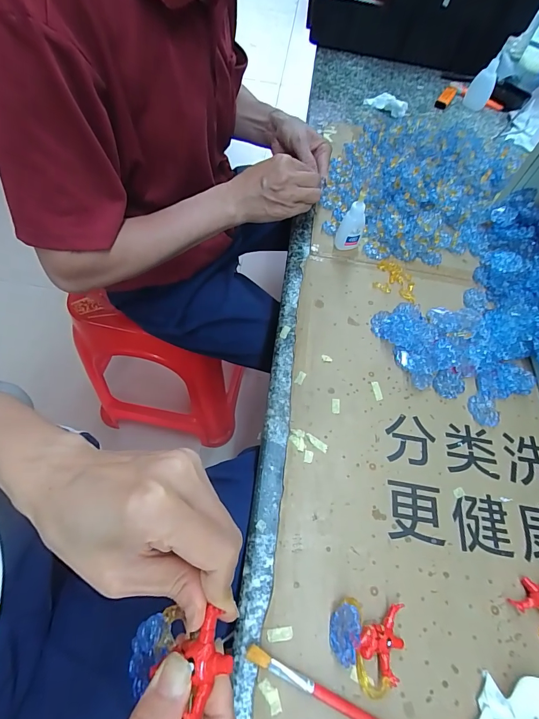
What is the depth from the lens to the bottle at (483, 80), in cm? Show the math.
Edges: (498, 55), (472, 111)
Physical span across the view ≈ 12.1 cm
Span in the image = √((498 − 472)² + (111 − 55)²) = 62 px
Focal length ≈ 350 px
Depth = focal length × physical span / span in the image = 350 × 12.1 / 62 = 68.3 cm
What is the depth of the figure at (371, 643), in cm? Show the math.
Edges: (344, 599), (379, 698)
Physical span across the view ≈ 7.6 cm
Span in the image = √((379 − 344)² + (698 − 599)²) = 105 px
Depth = focal length × physical span / span in the image = 350 × 7.6 / 105 = 25.3 cm
